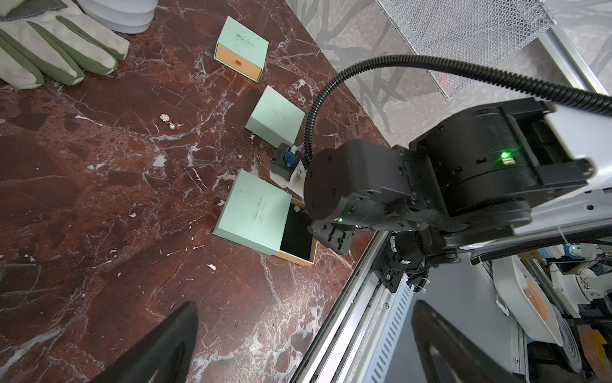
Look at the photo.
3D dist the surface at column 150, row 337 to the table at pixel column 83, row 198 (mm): 272
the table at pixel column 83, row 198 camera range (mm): 248
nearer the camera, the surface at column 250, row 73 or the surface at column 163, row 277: surface at column 163, row 277
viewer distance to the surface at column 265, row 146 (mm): 417
